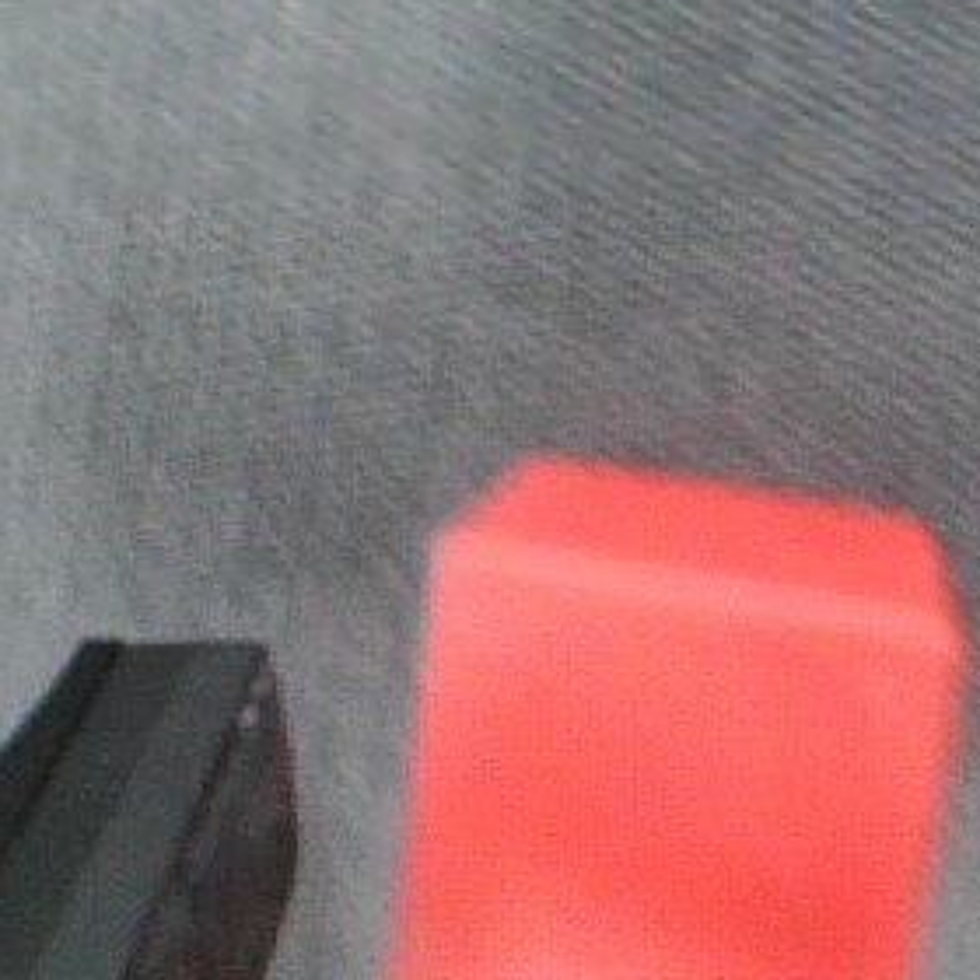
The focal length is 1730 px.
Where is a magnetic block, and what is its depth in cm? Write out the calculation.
Position in the image: (691, 684)
Opposite edges: (411, 753), (936, 835)
Span in the image = √((936 − 411)² + (835 − 753)²) = 531 px
Physical span ≈ 3.3 cm
Distance from the camera = focal length × physical span ÷ span in the image = 1730 × 3.3 ÷ 531 = 10.8 cm
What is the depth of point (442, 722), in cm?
10.8
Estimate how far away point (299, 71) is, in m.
0.139
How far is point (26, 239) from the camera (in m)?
0.142
